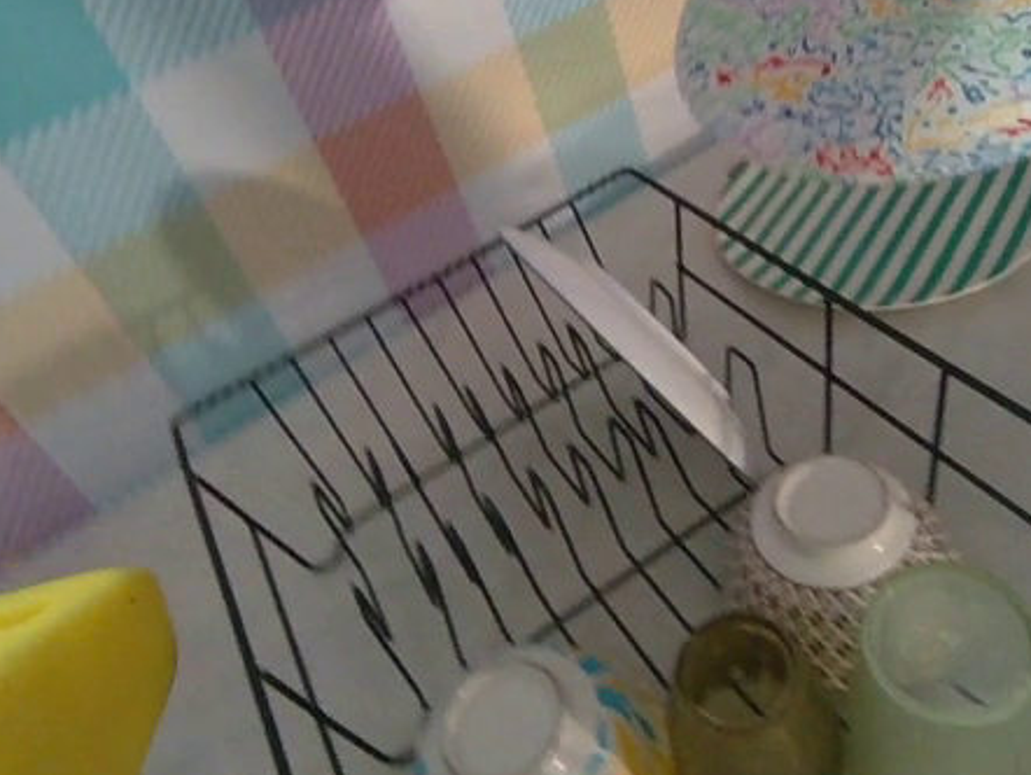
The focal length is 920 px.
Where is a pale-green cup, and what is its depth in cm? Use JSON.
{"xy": [948, 680], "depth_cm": 29.3}
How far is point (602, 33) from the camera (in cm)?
76.8
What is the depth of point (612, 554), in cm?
51.7
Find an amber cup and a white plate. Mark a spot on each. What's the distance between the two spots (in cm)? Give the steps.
Amber cup: at (749, 703), depth ≈ 34.5 cm
White plate: at (621, 339), depth ≈ 42.5 cm
Difference in the image plane ≈ 14.1 cm
Depth difference = 42.5 − 34.5 = 8.0 cm
Distance = √(difference in the image plane² + depth difference²) = √(14.1² + 8.0²) = 16.2 cm
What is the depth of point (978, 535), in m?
0.482
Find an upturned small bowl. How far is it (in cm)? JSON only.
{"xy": [836, 528], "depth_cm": 40.4}
